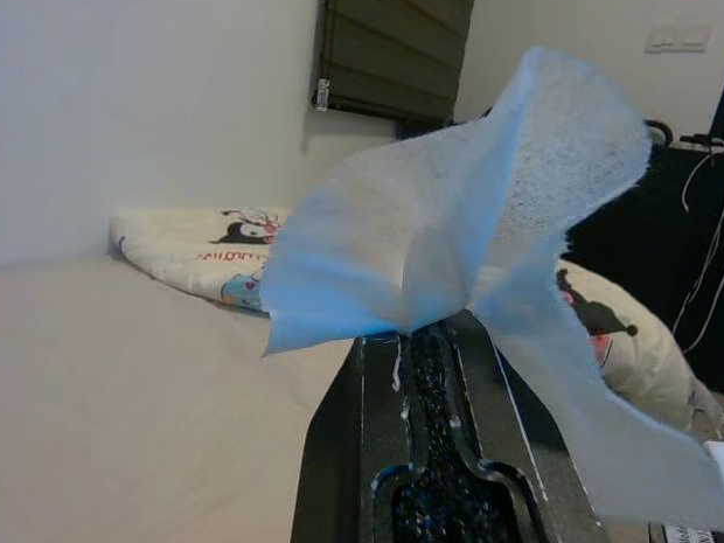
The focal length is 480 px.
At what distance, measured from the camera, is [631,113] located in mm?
75

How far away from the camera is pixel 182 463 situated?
0.441 m

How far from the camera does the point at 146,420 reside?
491 mm

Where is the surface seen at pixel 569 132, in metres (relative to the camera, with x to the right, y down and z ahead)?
(0.033, -0.022, 0.075)

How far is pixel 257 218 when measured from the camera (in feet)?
3.738

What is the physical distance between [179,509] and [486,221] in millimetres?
408

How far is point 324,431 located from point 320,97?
130.7 cm

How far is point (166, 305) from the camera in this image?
0.764 metres

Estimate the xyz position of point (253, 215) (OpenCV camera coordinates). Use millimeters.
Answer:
(-261, -135, 1145)

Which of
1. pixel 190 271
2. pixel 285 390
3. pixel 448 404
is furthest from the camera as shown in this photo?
pixel 190 271

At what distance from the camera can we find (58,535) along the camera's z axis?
13.96 inches

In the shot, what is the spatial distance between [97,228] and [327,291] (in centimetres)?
97.2

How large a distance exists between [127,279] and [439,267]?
853mm

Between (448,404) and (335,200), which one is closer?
(448,404)

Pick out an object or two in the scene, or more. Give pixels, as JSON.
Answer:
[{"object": "white wipe", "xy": [456, 225]}]

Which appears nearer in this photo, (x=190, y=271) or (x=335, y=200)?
(x=335, y=200)

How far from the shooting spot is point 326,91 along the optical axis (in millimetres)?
1284

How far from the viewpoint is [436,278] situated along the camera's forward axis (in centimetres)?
8.9
